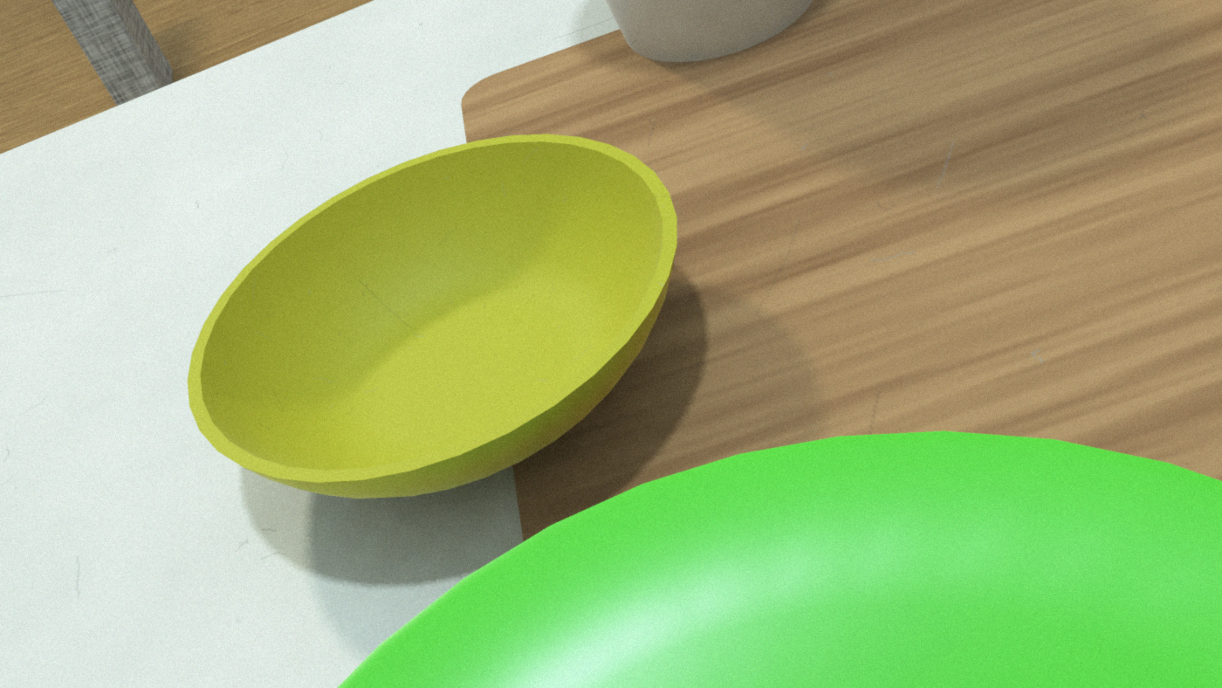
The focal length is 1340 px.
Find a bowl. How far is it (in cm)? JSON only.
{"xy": [437, 318], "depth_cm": 31.9}
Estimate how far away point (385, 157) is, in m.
0.396
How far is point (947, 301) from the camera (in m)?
0.277
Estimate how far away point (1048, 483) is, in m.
0.212
